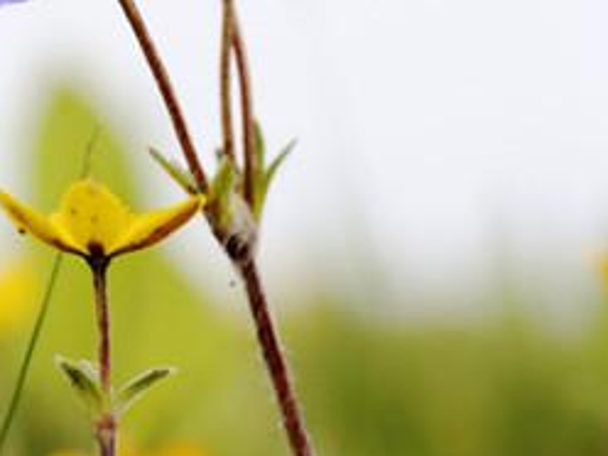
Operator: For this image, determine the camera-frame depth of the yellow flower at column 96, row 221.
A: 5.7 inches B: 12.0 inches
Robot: B
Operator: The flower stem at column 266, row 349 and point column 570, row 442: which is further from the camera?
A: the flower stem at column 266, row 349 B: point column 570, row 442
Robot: B
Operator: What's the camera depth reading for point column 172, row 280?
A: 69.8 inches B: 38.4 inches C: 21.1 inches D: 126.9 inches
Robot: C
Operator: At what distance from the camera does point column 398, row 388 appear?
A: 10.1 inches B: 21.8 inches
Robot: B
